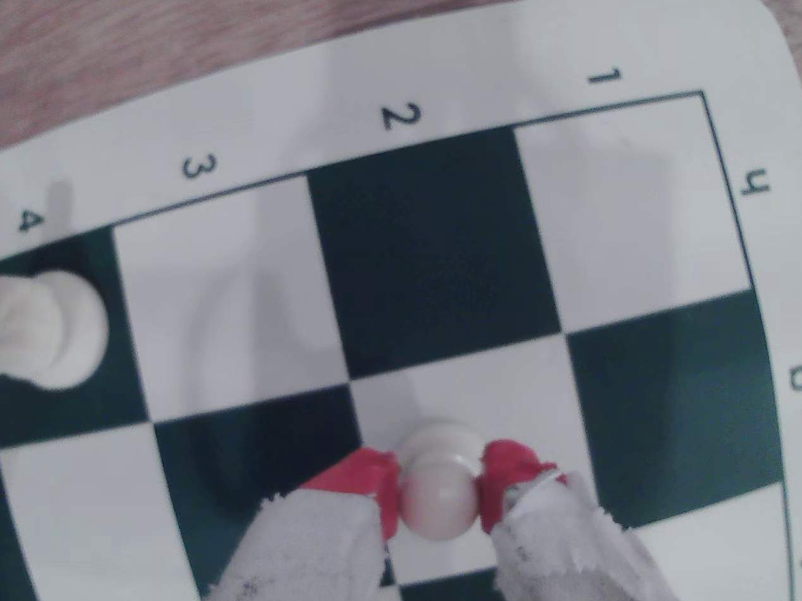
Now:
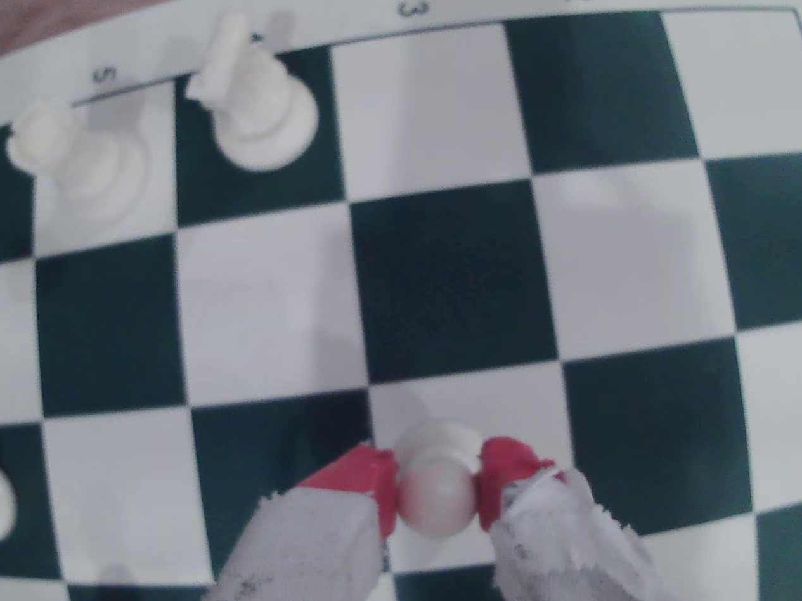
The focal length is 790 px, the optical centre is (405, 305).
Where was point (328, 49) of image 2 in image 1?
[110, 230]
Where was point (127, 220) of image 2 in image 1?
out of view
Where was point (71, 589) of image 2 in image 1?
out of view
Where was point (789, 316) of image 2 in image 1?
[672, 508]
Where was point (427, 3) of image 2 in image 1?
[215, 157]
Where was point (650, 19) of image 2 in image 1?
[499, 141]
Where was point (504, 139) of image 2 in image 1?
[314, 335]
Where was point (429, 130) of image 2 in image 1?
[228, 330]
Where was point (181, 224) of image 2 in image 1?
[0, 443]
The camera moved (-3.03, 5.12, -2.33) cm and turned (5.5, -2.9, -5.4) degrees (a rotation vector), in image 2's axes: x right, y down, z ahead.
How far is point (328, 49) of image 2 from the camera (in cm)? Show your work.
In image 1: (110, 230)
Lens distortion: too large to triangulate
Depth ≈ 16.5 cm
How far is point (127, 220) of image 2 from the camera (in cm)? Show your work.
In image 1: out of view, so can't triangulate
Depth ≈ 16.3 cm
